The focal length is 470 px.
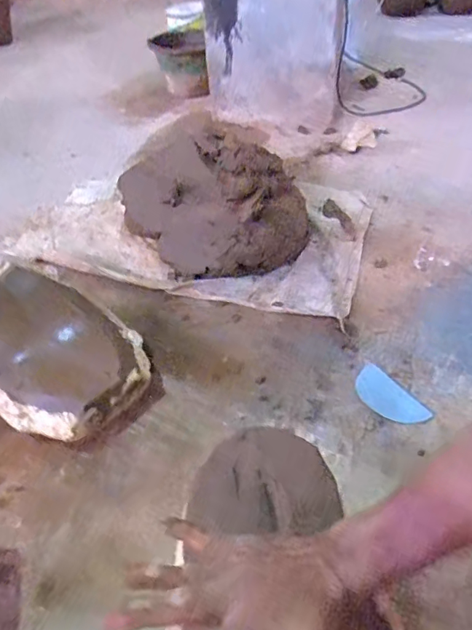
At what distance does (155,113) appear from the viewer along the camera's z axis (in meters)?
1.569

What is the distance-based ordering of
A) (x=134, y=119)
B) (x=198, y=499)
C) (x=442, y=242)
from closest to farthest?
(x=198, y=499) < (x=442, y=242) < (x=134, y=119)

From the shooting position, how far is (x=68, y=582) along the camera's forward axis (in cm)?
50.4

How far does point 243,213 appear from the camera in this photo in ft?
2.736

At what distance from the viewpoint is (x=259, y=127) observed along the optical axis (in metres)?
1.429

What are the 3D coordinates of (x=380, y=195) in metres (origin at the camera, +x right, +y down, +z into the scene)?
(0.327, -0.270, 1.068)

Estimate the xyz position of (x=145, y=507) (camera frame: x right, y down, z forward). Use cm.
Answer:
(-10.7, 22.7, 55.7)

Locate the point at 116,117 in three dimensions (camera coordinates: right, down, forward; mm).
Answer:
(-412, -679, 1629)

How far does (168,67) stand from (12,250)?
1005 millimetres

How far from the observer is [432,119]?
136.3 cm

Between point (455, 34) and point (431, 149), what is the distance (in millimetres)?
1373

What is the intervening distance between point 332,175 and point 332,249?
33.6 centimetres

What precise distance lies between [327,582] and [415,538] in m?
0.073

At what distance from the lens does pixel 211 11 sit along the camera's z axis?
1266mm

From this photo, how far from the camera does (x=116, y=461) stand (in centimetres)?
60.7

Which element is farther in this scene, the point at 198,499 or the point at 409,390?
the point at 409,390

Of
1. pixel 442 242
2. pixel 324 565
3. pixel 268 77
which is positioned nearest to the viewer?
pixel 324 565

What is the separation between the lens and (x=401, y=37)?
6.936 ft

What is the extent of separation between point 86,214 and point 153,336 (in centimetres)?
46.9

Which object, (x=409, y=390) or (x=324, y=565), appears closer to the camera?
(x=324, y=565)

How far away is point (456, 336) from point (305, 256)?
30.1 centimetres

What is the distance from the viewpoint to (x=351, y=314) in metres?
0.778

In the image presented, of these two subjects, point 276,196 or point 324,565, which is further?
point 276,196
